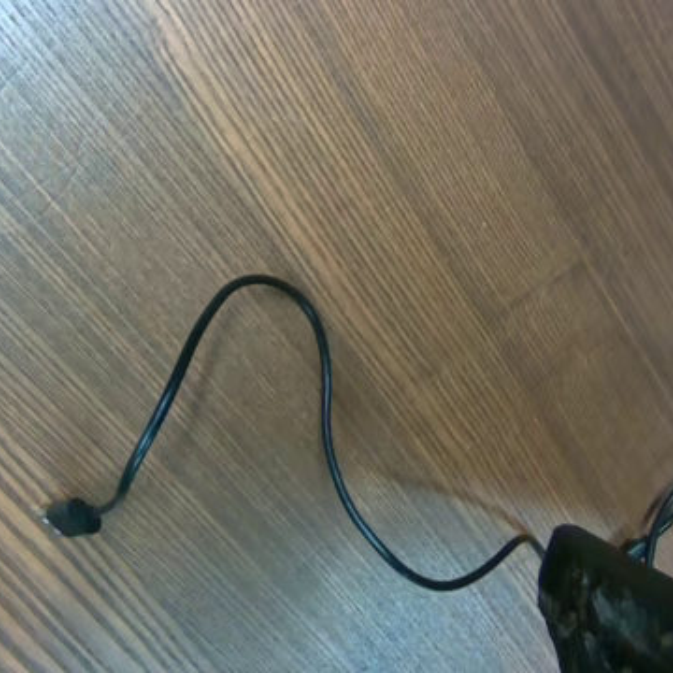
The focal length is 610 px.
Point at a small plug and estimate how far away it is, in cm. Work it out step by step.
Pixel: (73, 516)
Endpoints: (45, 516), (100, 516)
Apparent span = 100 - 45 = 55 px
Real span ≈ 2.0 cm
Depth = focal length × real span / apparent span = 610 × 2.0 / 55 = 22.2 cm
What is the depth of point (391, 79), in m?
0.22
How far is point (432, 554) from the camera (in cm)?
26.3
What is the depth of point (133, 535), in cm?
23.2
